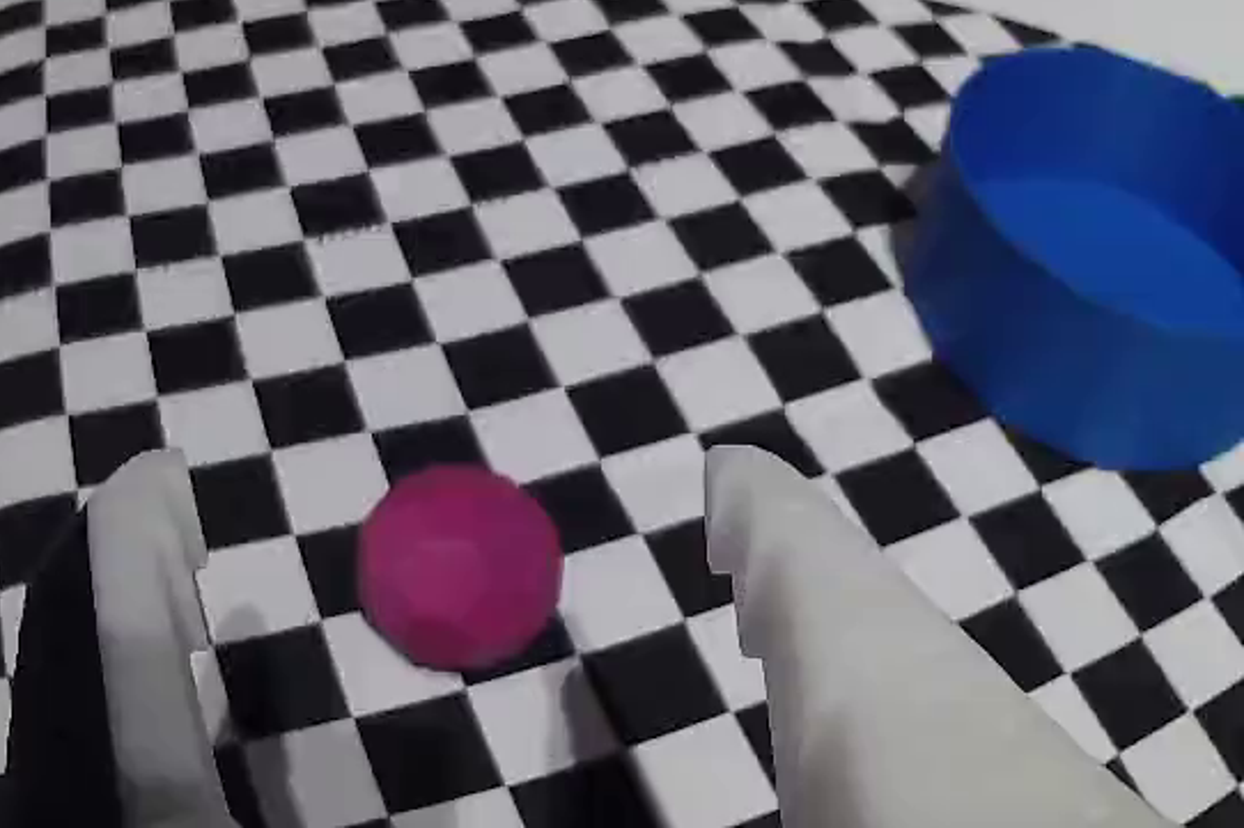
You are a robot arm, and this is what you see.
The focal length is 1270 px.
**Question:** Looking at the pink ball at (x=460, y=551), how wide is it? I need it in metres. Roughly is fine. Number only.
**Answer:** 0.03

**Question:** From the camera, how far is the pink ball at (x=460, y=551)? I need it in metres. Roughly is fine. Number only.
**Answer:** 0.19

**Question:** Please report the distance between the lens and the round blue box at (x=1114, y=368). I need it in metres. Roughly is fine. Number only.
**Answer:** 0.23

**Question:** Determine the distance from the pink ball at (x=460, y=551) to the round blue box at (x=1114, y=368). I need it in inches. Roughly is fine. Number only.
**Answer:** 5

